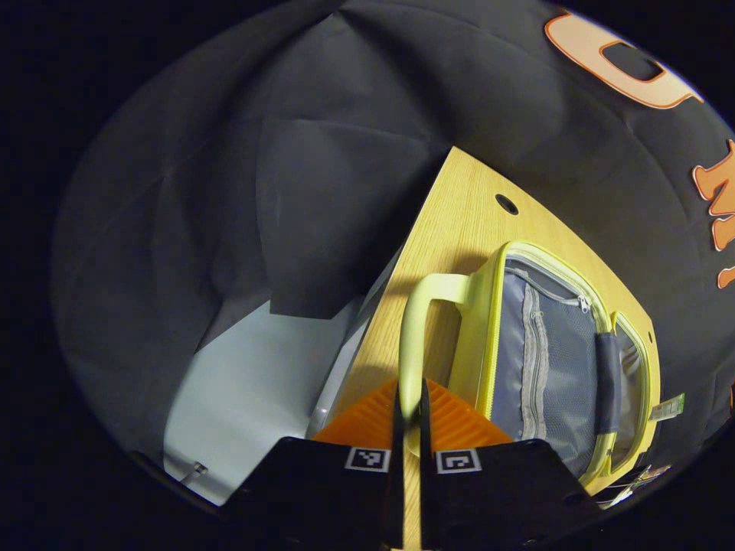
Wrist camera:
How far away does the open suitcase at (x=560, y=360) sit from the point where this was shot in meters?
0.169 meters

how far behind the table at (x=459, y=207), depth-wise, is the surface at (x=344, y=118) in meters?
0.095 meters

For my depth test, please say which of the surface at (x=510, y=161) and the surface at (x=558, y=365) is the farther object.
the surface at (x=510, y=161)

Looking at this photo, is the surface at (x=491, y=135) or the surface at (x=416, y=160) farther from where the picture was taken?
the surface at (x=416, y=160)

depth from camera for the surface at (x=624, y=277)
Give it in meters.
0.396 meters

What's the 3D distance the table at (x=459, y=207) to the surface at (x=344, y=118) in meters?
0.336 meters

distance camera the surface at (x=374, y=184)
Give it in meters.
0.561 meters

